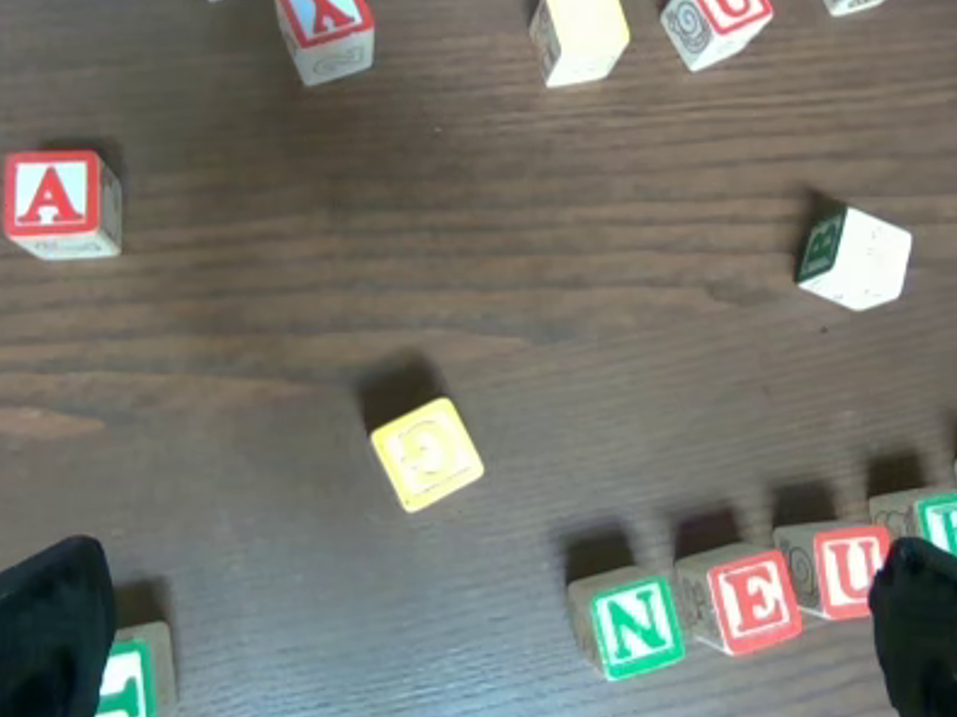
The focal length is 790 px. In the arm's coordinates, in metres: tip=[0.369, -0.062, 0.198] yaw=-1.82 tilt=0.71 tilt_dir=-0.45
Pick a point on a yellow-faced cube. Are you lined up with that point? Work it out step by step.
Yellow-faced cube: at (423, 448)
Spot straight below the gripper: (383, 524)
Error right in the picture ≈ 0.011 m
Error up in the picture ≈ 0.026 m
Picture right, in the arm's axes = (cos(yaw), sin(yaw)) = (cos(-1.82), sin(-1.82)) = (-0.247, -0.969)
Picture up, in the arm's axes = (-sin(yaw), cos(yaw)) = (0.969, -0.247)
Move = error right × picture right + error up × picture up = 0.011 × (-0.247, -0.969) + 0.026 × (0.969, -0.247) = (0.022, -0.017) m
Goal = tip + move = (0.369, -0.062) + (0.022, -0.017) = (0.391, -0.079) m
Length of the move = √(0.022² + (-0.017)²) = 0.028 m
Lined up (within 0.02 m)? 0.028 ≥ 0.02, so no
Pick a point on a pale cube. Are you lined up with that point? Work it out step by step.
Pale cube: at (715, 15)
Spot straight below the gripper: (383, 524)
Error right in the picture ≈ 0.125 m
Error up in the picture ≈ 0.205 m
Picture right, in the arm's axes = (cos(yaw), sin(yaw)) = (cos(-1.82), sin(-1.82)) = (-0.247, -0.969)
Picture up, in the arm's axes = (-sin(yaw), cos(yaw)) = (0.969, -0.247)
Move = error right × picture right + error up × picture up = 0.125 × (-0.247, -0.969) + 0.205 × (0.969, -0.247) = (0.168, -0.172) m
Goal = tip + move = (0.369, -0.062) + (0.168, -0.172) = (0.537, -0.234) m
Length of the move = √(0.168² + (-0.172)²) = 0.240 m
Lined up (within 0.02 m)? 0.240 ≥ 0.02, so no
